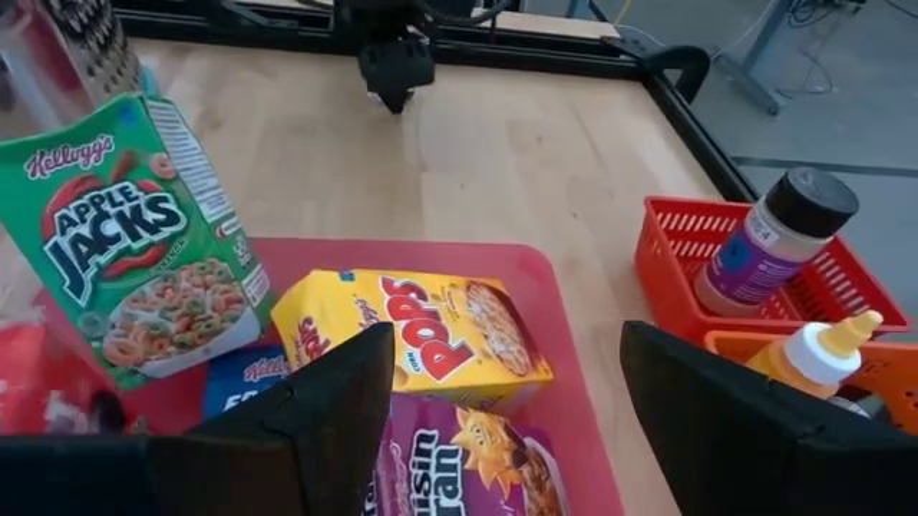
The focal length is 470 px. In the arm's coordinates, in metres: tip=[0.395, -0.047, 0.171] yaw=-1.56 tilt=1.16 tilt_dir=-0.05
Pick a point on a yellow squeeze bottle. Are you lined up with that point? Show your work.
Yellow squeeze bottle: pixel (811, 359)
Going straight down, the gripper lands at: (456, 482)
Gap right in the picture ≈ 0.167 m
Gap up in the picture ≈ 0.058 m
Picture right, in the arm's axes = (cos(yaw), sin(yaw)) = (cos(-1.56), sin(-1.56)) = (0.011, -1.000)
Picture up, in the arm's axes = (-sin(yaw), cos(yaw)) = (1.000, 0.011)
Move = gap right × picture right + gap up × picture up = 0.167 × (0.011, -1.000) + 0.058 × (1.000, 0.011) = (0.060, -0.166) m
Target = tip + move = (0.395, -0.047) + (0.060, -0.166) = (0.455, -0.213) m
Distance to move = √(0.060² + (-0.166)²) = 0.177 m
Lined up (within 0.02 m)? 0.177 ≥ 0.02, so no
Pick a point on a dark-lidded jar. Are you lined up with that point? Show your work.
Dark-lidded jar: pixel (795, 221)
Going straight down, the gripper lands at: (456, 482)
Gap right in the picture ≈ 0.203 m
Gap up in the picture ≈ 0.152 m
Picture right, in the arm's axes = (cos(yaw), sin(yaw)) = (cos(-1.56), sin(-1.56)) = (0.011, -1.000)
Picture up, in the arm's axes = (-sin(yaw), cos(yaw)) = (1.000, 0.011)
Move = gap right × picture right + gap up × picture up = 0.203 × (0.011, -1.000) + 0.152 × (1.000, 0.011) = (0.154, -0.201) m
Target = tip + move = (0.395, -0.047) + (0.154, -0.201) = (0.549, -0.248) m
Distance to move = √(0.154² + (-0.201)²) = 0.253 m
Lined up (within 0.02 m)? 0.253 ≥ 0.02, so no
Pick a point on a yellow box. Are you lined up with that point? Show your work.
Yellow box: pixel (469, 360)
Going straight down, the gripper lands at: (456, 482)
Gap right in the picture ≈ 0.008 m
Gap up in the picture ≈ 0.061 m
Picture right, in the arm's axes = (cos(yaw), sin(yaw)) = (cos(-1.56), sin(-1.56)) = (0.011, -1.000)
Picture up, in the arm's axes = (-sin(yaw), cos(yaw)) = (1.000, 0.011)
Move = gap right × picture right + gap up × picture up = 0.008 × (0.011, -1.000) + 0.061 × (1.000, 0.011) = (0.061, -0.007) m
Target = tip + move = (0.395, -0.047) + (0.061, -0.007) = (0.456, -0.054) m
Distance to move = √(0.061² + (-0.007)²) = 0.061 m
Lined up (within 0.02 m)? 0.061 ≥ 0.02, so no
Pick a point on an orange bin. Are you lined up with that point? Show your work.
Orange bin: pixel (884, 377)
Going straight down, the gripper lands at: (456, 482)
Gap right in the picture ≈ 0.280 m
Gap up in the picture ≈ 0.093 m
Picture right, in the arm's axes = (cos(yaw), sin(yaw)) = (cos(-1.56), sin(-1.56)) = (0.011, -1.000)
Picture up, in the arm's axes = (-sin(yaw), cos(yaw)) = (1.000, 0.011)
Move = gap right × picture right + gap up × picture up = 0.280 × (0.011, -1.000) + 0.093 × (1.000, 0.011) = (0.096, -0.279) m
Target = tip + move = (0.395, -0.047) + (0.096, -0.279) = (0.491, -0.326) m
Distance to move = √(0.096² + (-0.279)²) = 0.295 m
Lined up (within 0.02 m)? 0.295 ≥ 0.02, so no
